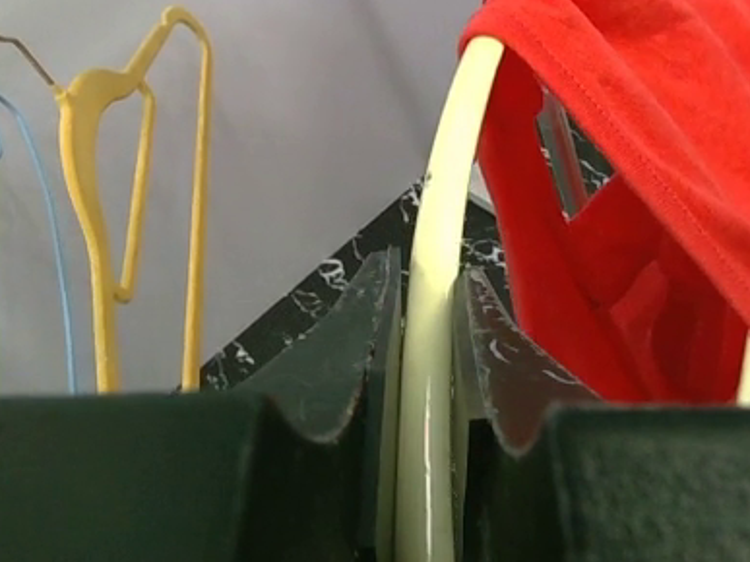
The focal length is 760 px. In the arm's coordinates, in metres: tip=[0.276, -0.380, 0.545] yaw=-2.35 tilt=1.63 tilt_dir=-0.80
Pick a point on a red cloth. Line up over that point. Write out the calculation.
Red cloth: at (665, 33)
Spot straight below the gripper: (433, 279)
Offset right in the picture ≈ 0.060 m
Offset up in the picture ≈ 0.073 m
Picture right, in the arm's axes = (cos(yaw), sin(yaw)) = (cos(-2.35), sin(-2.35)) = (-0.703, -0.711)
Picture up, in the arm's axes = (-sin(yaw), cos(yaw)) = (0.711, -0.703)
Move = offset right × picture right + offset up × picture up = 0.060 × (-0.703, -0.711) + 0.073 × (0.711, -0.703) = (0.010, -0.094) m
New position = tip + move = (0.276, -0.380) + (0.010, -0.094) = (0.286, -0.474) m
Length of the move = √(0.010² + (-0.094)²) = 0.095 m
Lined up to begin with (within 0.02 m)? 0.095 ≥ 0.02, so no
